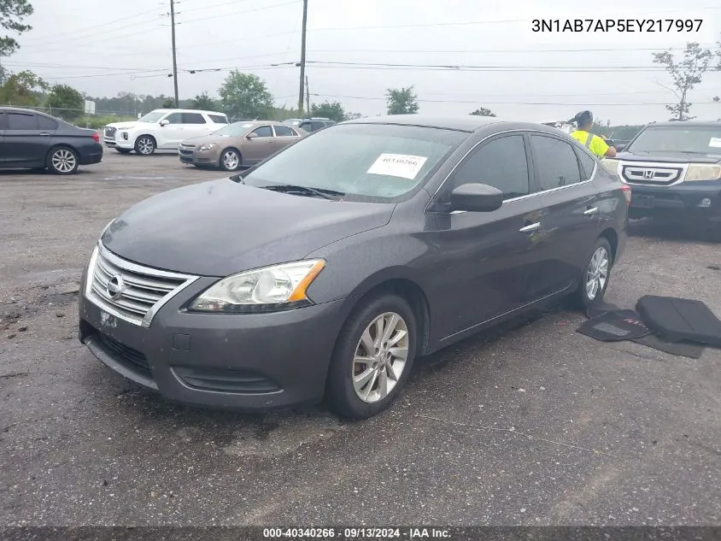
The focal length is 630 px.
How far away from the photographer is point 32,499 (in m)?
2.62

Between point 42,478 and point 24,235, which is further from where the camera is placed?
point 24,235

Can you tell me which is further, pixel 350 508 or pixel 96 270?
pixel 96 270

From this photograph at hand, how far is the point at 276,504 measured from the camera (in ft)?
8.80

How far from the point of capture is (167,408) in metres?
3.41

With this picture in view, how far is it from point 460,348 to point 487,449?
140 centimetres

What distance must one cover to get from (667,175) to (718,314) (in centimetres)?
429

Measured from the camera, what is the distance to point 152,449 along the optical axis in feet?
9.92

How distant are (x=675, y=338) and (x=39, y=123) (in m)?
13.4

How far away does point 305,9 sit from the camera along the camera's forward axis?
3919 cm

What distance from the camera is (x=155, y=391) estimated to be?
9.99ft

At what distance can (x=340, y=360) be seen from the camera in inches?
125

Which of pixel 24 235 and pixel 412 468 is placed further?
pixel 24 235

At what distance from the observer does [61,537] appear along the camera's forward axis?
2.42 meters

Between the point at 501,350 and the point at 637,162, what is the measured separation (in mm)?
6340

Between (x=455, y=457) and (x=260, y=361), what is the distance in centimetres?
107

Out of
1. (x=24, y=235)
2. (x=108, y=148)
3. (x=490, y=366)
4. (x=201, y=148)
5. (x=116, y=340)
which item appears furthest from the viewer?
(x=108, y=148)

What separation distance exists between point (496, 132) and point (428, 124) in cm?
48

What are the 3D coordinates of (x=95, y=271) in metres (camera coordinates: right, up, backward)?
(-1.45, 0.00, -3.46)

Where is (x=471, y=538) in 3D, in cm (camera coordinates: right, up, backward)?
(44, -107, -254)

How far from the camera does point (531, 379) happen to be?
4081mm

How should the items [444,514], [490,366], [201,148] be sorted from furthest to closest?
[201,148]
[490,366]
[444,514]

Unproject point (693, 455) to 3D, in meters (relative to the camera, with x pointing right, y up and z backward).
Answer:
(1.70, -0.95, -3.24)
